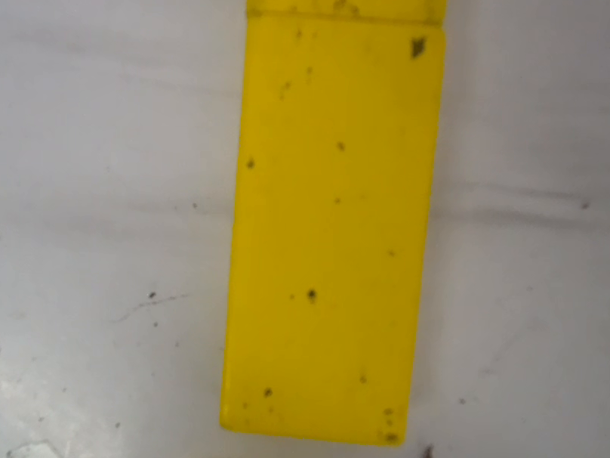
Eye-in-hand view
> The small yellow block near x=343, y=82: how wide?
29 mm.
